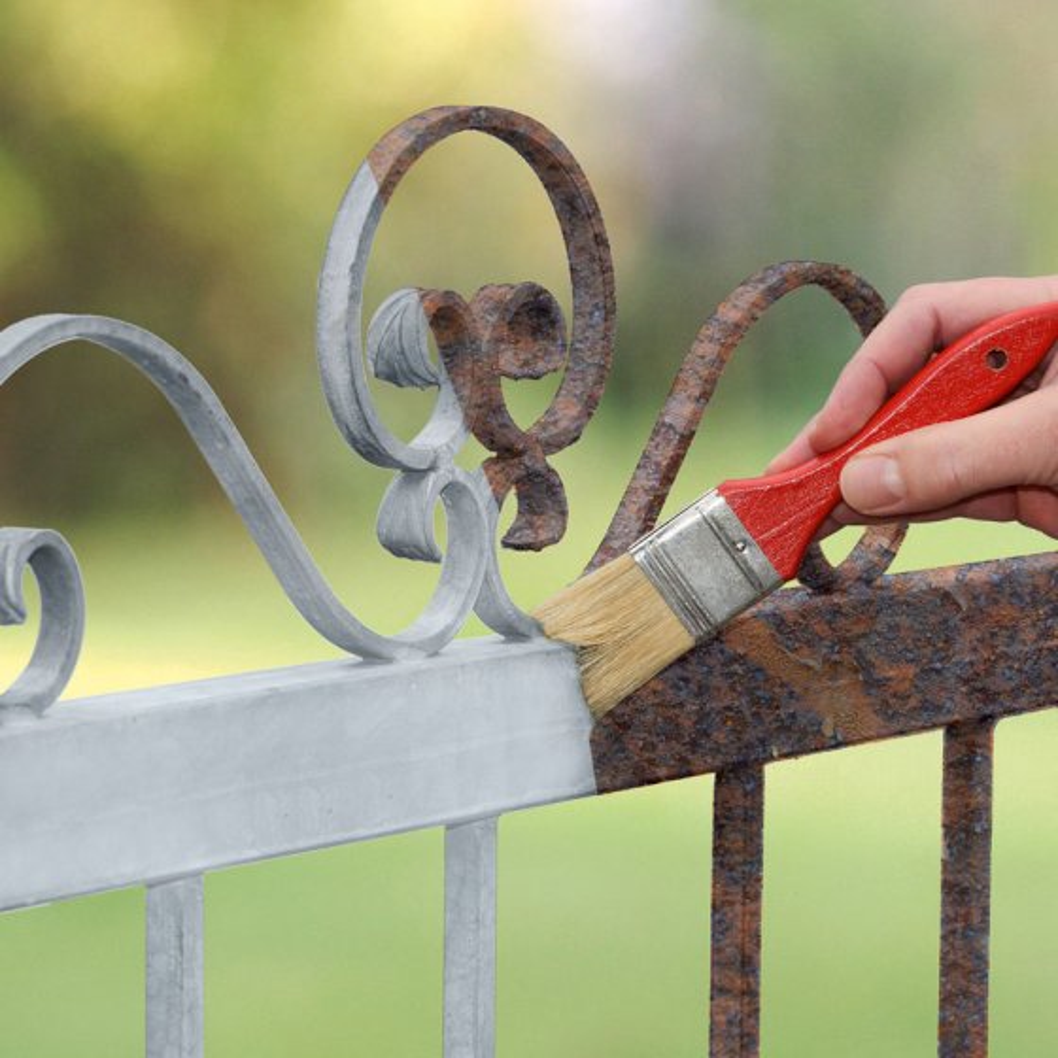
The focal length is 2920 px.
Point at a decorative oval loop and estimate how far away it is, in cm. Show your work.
Position in the image: (359, 250)
Opposite edges: (348, 439), (560, 144)
Apparent size = sqrt((560 - 348)**2 + (439 - 144)**2) = 363 px
Actual size ~ 11.4 cm
Depth = focal length * actual size / apparent size = 2920 * 11.4 / 363 = 91.7 cm
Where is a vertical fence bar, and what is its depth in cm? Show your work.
Position in the image: (735, 913)
Opposite edges: (732, 1057), (739, 766)
Apparent size = sqrt((739 - 732)**2 + (1057 - 766)**2) = 291 px
Actual size ~ 10.3 cm
Depth = focal length * actual size / apparent size = 2920 * 10.3 / 291 = 103.4 cm
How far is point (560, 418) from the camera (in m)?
0.98
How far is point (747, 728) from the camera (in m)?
1.01
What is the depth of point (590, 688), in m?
0.98
